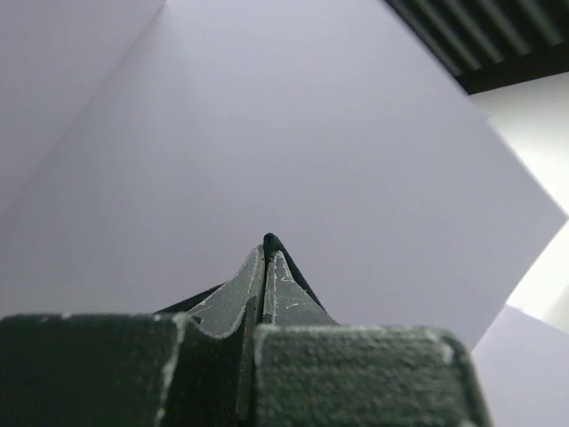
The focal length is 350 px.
Depth to pixel (268, 79), please. [cm] Use a full sentence. Seen from the camera, pixel (268, 79) lies at a depth of 82.3 centimeters.
Find the distance between pixel (388, 119) and the camera. [cm] Use a full sentence. Pixel (388, 119) lies at roughly 89.6 centimeters from the camera.
Now determine: pixel (322, 119) or pixel (484, 311), which is farther from the camera? Use a full sentence. Measured from the camera, the farther of pixel (322, 119) and pixel (484, 311) is pixel (484, 311).
